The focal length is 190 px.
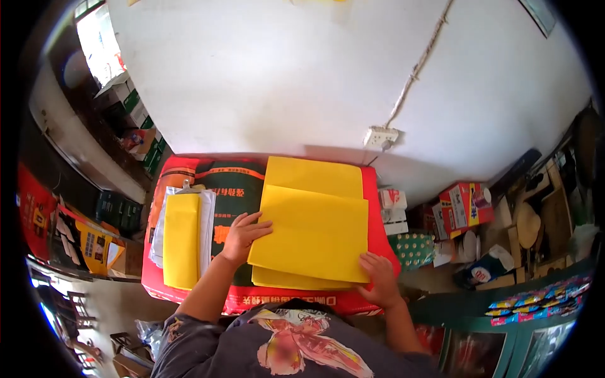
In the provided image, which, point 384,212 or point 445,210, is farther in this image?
point 445,210

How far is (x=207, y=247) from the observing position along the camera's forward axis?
0.544m

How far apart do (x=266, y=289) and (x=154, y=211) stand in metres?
0.515

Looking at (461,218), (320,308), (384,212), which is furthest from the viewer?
(461,218)

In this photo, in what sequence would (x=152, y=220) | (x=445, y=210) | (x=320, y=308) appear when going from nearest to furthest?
(x=320, y=308), (x=152, y=220), (x=445, y=210)

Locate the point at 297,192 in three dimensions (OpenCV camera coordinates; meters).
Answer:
(-0.048, 0.027, 0.575)

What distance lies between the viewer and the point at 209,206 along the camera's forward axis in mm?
588

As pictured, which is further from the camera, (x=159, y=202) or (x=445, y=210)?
(x=445, y=210)

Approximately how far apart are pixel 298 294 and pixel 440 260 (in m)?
1.481

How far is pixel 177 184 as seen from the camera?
0.610 metres

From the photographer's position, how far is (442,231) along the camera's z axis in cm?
125.2

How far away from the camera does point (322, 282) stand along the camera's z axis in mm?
459

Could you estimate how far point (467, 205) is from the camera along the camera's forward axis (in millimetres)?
1022

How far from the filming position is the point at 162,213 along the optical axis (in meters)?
0.549

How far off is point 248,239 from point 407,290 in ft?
5.257

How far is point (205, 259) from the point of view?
53.1 cm

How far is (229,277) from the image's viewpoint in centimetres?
39.7

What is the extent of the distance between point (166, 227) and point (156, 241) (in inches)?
3.46

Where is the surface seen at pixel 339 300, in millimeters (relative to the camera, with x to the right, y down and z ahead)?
(85, 382, 550)

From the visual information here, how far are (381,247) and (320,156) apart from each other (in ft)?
1.353

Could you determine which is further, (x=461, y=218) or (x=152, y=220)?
(x=461, y=218)

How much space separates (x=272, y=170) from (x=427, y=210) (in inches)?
53.00

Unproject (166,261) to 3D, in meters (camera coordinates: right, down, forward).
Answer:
(-0.476, 0.252, 0.459)
